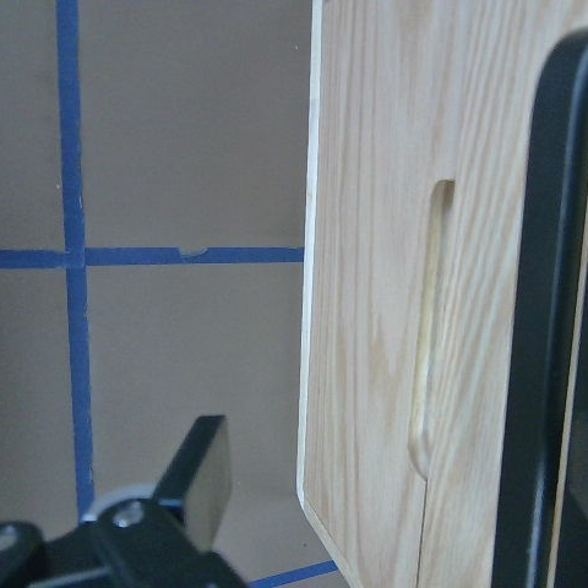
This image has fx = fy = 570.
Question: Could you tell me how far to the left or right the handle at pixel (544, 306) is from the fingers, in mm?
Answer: 32 right

